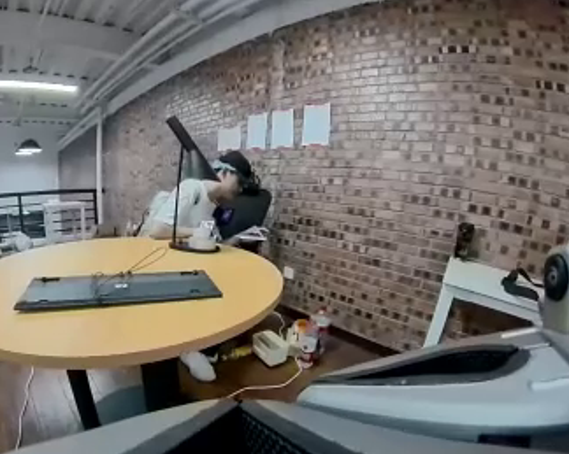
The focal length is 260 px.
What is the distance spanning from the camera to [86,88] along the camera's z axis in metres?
3.902

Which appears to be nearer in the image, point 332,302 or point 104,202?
point 332,302

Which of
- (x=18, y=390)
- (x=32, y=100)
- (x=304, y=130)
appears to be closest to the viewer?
(x=18, y=390)

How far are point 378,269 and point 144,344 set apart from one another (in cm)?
163.6

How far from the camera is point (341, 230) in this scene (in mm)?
1888

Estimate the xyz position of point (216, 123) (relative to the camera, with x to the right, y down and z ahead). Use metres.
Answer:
(-0.645, -1.056, 2.569)

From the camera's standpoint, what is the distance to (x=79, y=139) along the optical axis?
186.08 inches

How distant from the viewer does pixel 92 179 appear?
4628 millimetres

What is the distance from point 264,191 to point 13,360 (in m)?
1.754

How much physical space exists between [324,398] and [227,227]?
1.621 meters

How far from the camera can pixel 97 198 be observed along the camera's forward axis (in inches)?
178.20

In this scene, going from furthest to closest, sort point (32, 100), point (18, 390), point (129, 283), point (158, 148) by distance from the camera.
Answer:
1. point (32, 100)
2. point (158, 148)
3. point (18, 390)
4. point (129, 283)

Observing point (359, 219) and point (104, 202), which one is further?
point (104, 202)

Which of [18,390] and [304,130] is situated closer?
[18,390]

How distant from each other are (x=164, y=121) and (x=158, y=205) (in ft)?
7.560

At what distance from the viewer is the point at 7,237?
309.9cm

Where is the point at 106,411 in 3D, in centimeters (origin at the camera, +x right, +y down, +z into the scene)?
(-80.3, 84.3, 85.7)

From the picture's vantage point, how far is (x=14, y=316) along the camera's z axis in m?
0.325

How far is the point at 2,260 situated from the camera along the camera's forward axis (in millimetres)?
621

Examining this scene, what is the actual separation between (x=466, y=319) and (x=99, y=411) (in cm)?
206.6

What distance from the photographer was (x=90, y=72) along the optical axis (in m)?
3.587

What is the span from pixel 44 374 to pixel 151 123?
11.012 ft

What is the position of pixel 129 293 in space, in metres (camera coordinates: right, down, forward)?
(-0.324, 0.135, 0.481)
